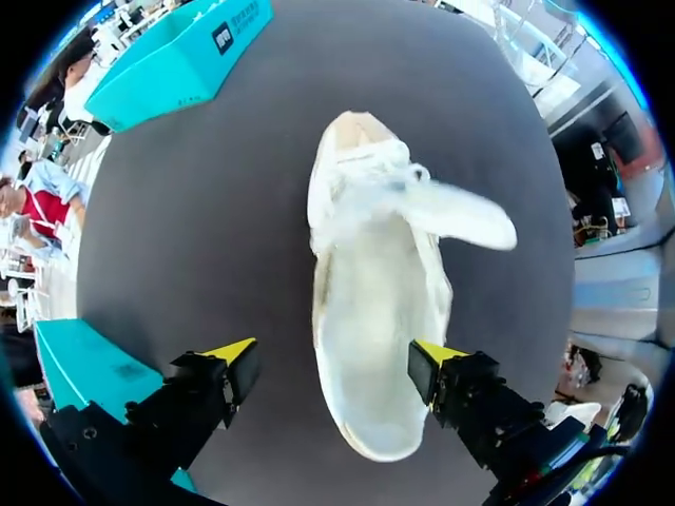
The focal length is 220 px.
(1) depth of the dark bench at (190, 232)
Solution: 22.8 cm
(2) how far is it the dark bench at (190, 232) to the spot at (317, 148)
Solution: 18.3 cm
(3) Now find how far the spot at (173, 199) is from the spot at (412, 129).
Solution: 32.7 cm
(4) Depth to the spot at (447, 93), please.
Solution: 24.8 cm
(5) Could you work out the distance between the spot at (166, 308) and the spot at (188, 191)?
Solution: 15.2 cm
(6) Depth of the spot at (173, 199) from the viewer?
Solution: 23.3 cm
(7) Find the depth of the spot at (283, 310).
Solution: 21.8 cm
